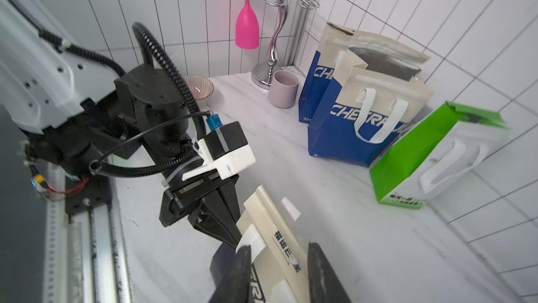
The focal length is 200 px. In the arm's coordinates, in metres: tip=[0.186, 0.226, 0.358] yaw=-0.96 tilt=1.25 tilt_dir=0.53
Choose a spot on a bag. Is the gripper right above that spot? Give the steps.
Bag: at (453, 138)
Going straight down, the gripper lands: below the picture
Gap right in the picture ~ 0.352 m
Gap up in the picture ~ 0.237 m
Picture right, in the arm's axes = (cos(yaw), sin(yaw)) = (cos(-0.96), sin(-0.96)) = (0.574, -0.819)
Picture up, in the arm's axes = (-sin(yaw), cos(yaw)) = (0.819, 0.574)
Move = gap right * picture right + gap up * picture up = 0.352 * (0.574, -0.819) + 0.237 * (0.819, 0.574) = (0.396, -0.152) m
Goal = tip + move = (0.186, 0.226) + (0.396, -0.152) = (0.582, 0.074) m
Length of the move = sqrt(0.396**2 + (-0.152)**2) = 0.424 m
Lined up (within 0.02 m)? 0.424 >= 0.02, so no
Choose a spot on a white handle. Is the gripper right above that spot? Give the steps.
White handle: at (366, 96)
Going straight down, the gripper lands: below the picture
Gap right in the picture ~ 0.224 m
Gap up in the picture ~ 0.352 m
Picture right, in the arm's axes = (cos(yaw), sin(yaw)) = (cos(-0.96), sin(-0.96)) = (0.574, -0.819)
Picture up, in the arm's axes = (-sin(yaw), cos(yaw)) = (0.819, 0.574)
Move = gap right * picture right + gap up * picture up = 0.224 * (0.574, -0.819) + 0.352 * (0.819, 0.574) = (0.417, 0.019) m
Goal = tip + move = (0.186, 0.226) + (0.417, 0.019) = (0.603, 0.245) m
Length of the move = sqrt(0.417**2 + 0.019**2) = 0.417 m
Lined up (within 0.02 m)? 0.417 >= 0.02, so no
